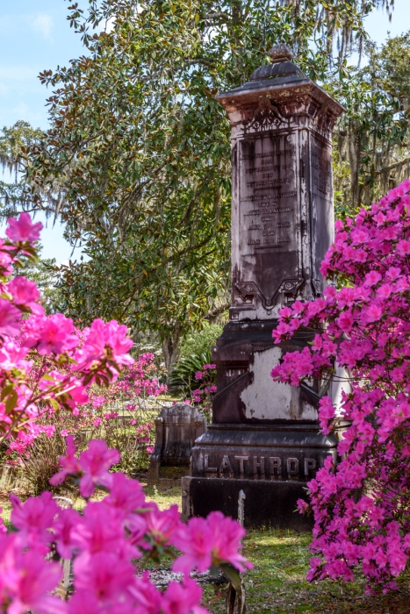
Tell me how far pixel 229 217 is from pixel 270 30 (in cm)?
324

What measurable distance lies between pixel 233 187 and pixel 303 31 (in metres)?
5.77

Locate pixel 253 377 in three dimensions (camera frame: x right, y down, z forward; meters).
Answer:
(0.45, 0.66, 6.21)

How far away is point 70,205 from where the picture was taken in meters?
11.4

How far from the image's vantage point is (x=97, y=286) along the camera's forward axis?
11.0m

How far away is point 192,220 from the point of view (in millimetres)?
11688

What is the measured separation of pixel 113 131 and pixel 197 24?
8.30 feet

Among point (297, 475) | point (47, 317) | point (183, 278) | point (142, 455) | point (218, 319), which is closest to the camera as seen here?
point (47, 317)

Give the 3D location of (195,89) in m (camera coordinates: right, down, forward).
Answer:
(-0.16, -3.61, 10.97)

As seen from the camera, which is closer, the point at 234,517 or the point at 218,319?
the point at 234,517

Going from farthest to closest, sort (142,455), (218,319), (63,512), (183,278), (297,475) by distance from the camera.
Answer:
(218,319), (183,278), (142,455), (297,475), (63,512)

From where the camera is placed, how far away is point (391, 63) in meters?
19.2

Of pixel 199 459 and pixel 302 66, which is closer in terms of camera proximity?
pixel 199 459

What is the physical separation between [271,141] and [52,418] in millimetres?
4395

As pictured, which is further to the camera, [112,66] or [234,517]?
[112,66]

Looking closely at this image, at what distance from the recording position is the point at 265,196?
21.3ft

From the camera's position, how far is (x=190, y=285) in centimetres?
1159

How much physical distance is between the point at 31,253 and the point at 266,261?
14.8 feet

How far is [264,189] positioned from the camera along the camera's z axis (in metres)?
6.52

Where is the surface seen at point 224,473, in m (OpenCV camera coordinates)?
(0.18, 1.51, 6.00)

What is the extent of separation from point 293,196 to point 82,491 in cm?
536

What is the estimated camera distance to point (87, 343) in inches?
79.1

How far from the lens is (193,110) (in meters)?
10.9
